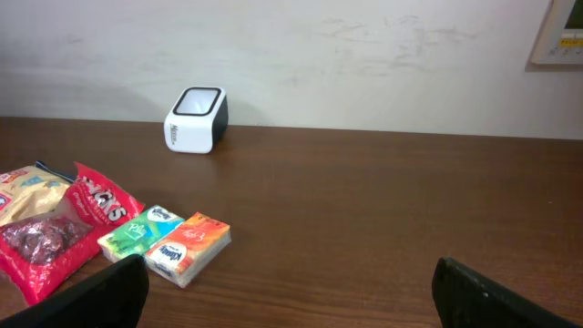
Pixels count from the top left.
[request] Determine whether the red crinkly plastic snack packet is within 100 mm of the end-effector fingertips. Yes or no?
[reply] no
